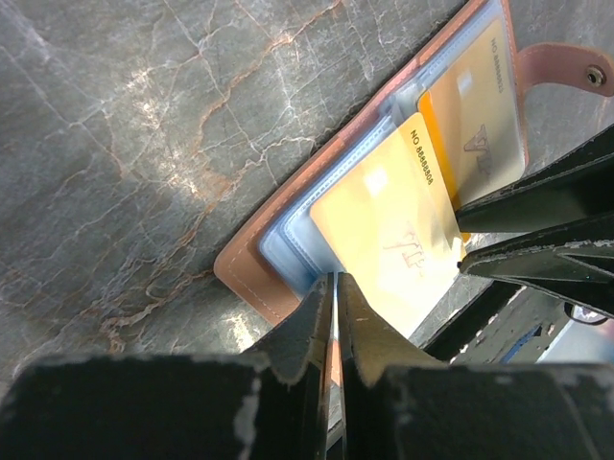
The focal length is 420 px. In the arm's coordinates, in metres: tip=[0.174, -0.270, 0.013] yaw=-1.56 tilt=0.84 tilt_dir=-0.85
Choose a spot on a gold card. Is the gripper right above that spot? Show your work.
Gold card: pixel (382, 216)
Where the gripper would land: (319, 274)
Offset right in the image ~ 0.020 m
Offset up in the image ~ 0.023 m
Image right, in the arm's axes = (cos(yaw), sin(yaw)) = (cos(-1.56), sin(-1.56)) = (0.011, -1.000)
Image up, in the arm's axes = (-sin(yaw), cos(yaw)) = (1.000, 0.011)
Move = offset right * image right + offset up * image up = 0.020 * (0.011, -1.000) + 0.023 * (1.000, 0.011) = (0.023, -0.020) m
Target = tip + move = (0.174, -0.270) + (0.023, -0.020) = (0.197, -0.290) m
Distance to move = sqrt(0.023**2 + (-0.020)**2) = 0.030 m
Lined up (within 0.02 m)? 0.030 >= 0.02, so no
